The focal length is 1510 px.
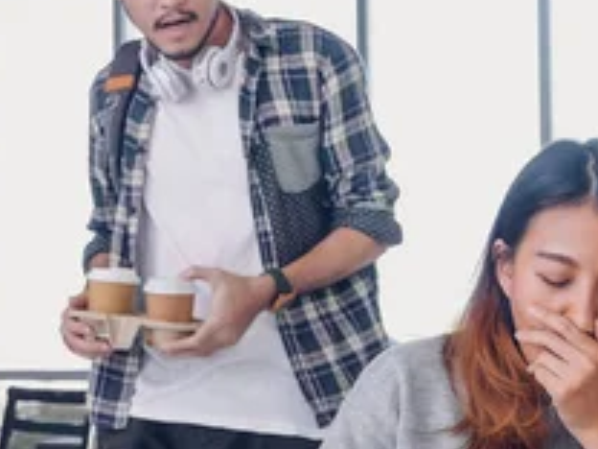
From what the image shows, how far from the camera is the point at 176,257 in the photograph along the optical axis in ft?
7.95

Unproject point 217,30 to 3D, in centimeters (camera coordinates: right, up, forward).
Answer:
(-13, 31, 241)

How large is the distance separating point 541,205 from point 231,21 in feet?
2.86

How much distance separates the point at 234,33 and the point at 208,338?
1.74 ft

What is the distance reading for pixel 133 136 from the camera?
2414mm

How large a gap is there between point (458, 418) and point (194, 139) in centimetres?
87

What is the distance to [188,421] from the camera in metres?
2.27

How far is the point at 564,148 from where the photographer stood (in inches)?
68.0

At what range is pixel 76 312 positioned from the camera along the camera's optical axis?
90.1 inches

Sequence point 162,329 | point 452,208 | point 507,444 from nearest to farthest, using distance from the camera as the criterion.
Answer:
point 507,444 → point 162,329 → point 452,208

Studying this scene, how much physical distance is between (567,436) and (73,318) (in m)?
0.90

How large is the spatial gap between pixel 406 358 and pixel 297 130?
2.27ft

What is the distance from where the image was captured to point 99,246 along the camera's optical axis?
2.47 metres

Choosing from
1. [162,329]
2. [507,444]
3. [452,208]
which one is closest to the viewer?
[507,444]

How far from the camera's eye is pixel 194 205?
241 centimetres

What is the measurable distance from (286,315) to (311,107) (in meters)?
0.33

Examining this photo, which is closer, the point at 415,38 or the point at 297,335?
the point at 297,335

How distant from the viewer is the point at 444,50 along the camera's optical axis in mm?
5822

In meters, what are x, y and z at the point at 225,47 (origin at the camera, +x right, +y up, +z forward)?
(-0.12, 0.28, 2.40)

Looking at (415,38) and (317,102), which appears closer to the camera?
(317,102)

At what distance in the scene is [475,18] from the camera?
580 cm

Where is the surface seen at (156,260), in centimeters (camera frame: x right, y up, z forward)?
(-23, -6, 244)

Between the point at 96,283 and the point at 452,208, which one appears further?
the point at 452,208
